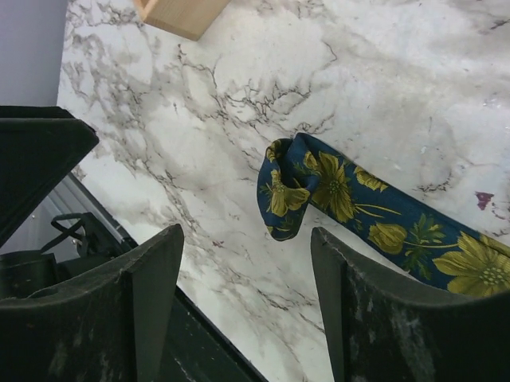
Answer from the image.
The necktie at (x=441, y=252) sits 16 cm from the camera.
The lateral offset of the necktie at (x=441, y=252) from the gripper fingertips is 10 cm right.
